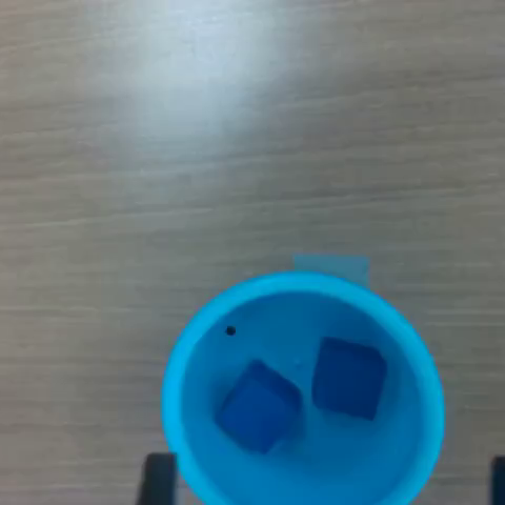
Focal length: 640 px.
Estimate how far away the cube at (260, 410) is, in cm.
28.8
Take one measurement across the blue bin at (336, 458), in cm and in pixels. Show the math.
Physical size ≈ 9.7 cm
Edge pixels: (163, 388), (441, 388)
Apparent size = 441 − 163 = 278 px
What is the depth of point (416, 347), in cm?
21.9
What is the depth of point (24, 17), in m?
0.305
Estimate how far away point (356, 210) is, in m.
0.292
